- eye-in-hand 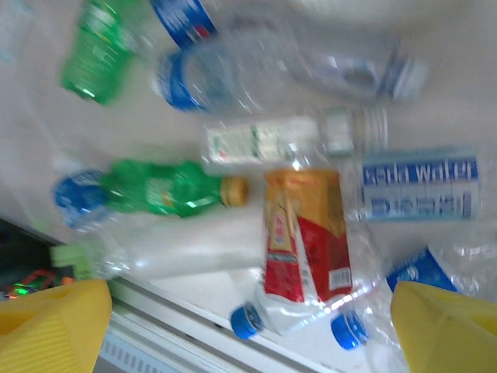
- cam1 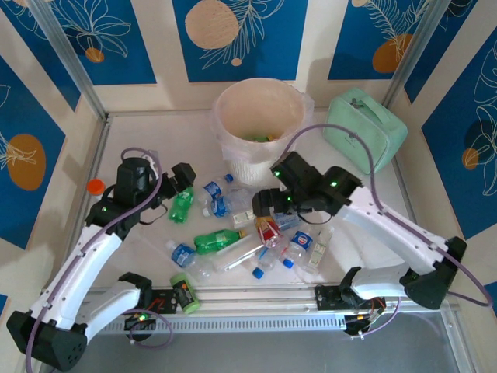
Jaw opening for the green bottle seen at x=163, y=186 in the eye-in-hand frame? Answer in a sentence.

The true width of the green bottle seen at x=163, y=186 in the eye-in-hand frame is 5.1 cm.

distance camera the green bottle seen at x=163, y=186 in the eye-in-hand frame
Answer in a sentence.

The green bottle seen at x=163, y=186 in the eye-in-hand frame is at a depth of 29.8 cm.

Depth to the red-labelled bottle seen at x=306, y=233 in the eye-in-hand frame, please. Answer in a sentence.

Judging by eye, the red-labelled bottle seen at x=306, y=233 in the eye-in-hand frame is 20.4 cm from the camera.

